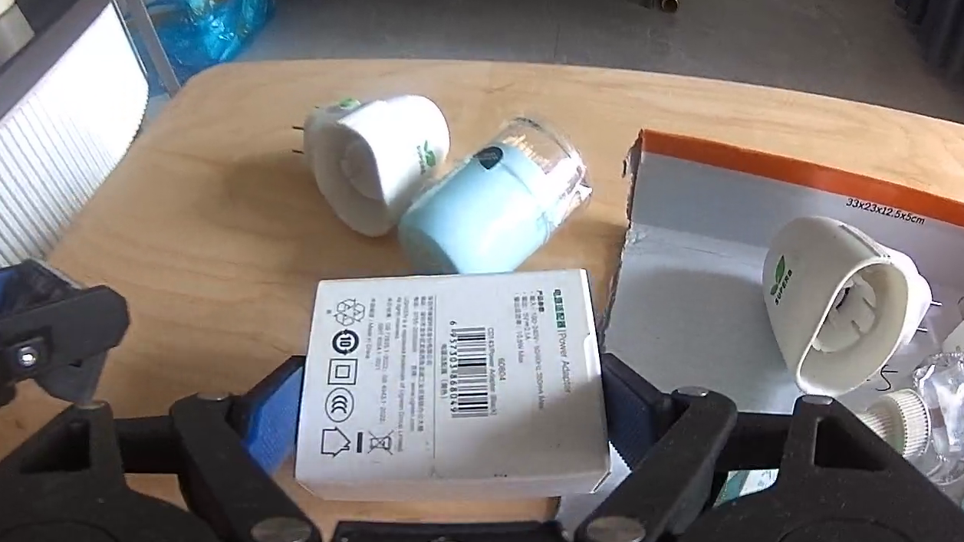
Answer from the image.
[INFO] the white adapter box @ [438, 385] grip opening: 2.5 inches
